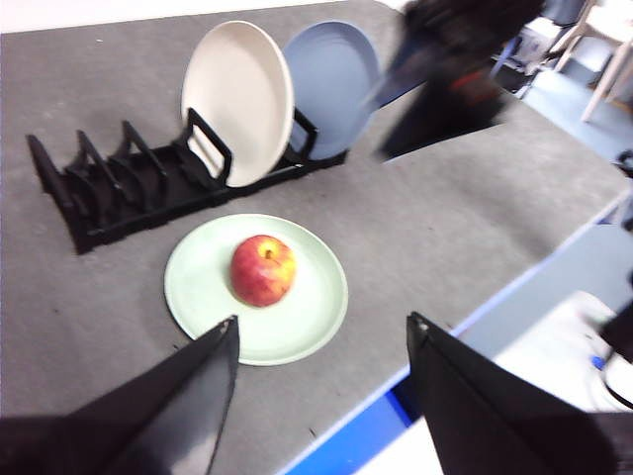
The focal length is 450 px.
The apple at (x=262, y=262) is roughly 2.7 in across.
